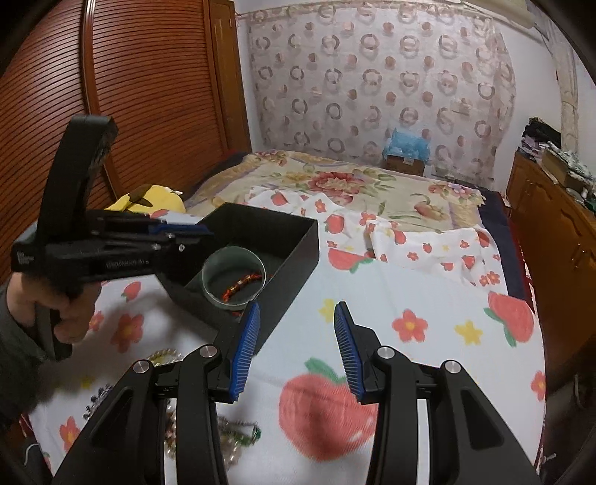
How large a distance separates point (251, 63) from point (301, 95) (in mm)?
627

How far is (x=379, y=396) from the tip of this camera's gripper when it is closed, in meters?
0.073

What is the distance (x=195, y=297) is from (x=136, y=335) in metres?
0.120

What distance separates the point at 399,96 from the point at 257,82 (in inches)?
51.39

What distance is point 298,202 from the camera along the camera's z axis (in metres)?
0.899

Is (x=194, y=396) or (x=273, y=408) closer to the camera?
(x=194, y=396)

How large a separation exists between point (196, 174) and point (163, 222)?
1.071 metres

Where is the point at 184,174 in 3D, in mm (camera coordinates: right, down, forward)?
(-567, -391, 1018)

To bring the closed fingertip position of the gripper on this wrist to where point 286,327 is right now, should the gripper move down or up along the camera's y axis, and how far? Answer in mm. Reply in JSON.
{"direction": "down", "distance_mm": 33}

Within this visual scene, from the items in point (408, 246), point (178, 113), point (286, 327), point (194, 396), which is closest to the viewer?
point (194, 396)

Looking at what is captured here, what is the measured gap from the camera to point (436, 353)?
16.0 centimetres

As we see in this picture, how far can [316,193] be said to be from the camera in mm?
1005

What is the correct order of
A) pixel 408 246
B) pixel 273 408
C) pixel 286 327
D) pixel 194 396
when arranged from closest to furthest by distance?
1. pixel 194 396
2. pixel 273 408
3. pixel 286 327
4. pixel 408 246

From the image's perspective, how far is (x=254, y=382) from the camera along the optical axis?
16.3cm

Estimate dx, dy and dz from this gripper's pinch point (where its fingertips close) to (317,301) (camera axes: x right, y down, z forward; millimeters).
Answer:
(19, 12, 93)

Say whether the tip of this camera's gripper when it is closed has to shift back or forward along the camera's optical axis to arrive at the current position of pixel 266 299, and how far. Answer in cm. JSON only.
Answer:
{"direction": "forward", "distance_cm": 4.4}

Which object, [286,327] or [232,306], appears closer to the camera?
[232,306]

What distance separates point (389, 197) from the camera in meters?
0.950

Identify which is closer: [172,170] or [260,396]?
[260,396]

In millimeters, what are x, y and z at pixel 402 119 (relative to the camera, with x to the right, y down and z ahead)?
(862, -1084, 1509)

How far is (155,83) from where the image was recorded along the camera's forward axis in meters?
0.667

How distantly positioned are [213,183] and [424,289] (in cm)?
105.0

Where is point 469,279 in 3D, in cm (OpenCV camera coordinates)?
(46.6, 7.6, 49.0)

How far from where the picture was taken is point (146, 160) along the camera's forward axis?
790mm

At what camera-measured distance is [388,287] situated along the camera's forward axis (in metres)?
0.225

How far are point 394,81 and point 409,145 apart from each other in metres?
0.558

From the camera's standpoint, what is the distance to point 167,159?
894 millimetres
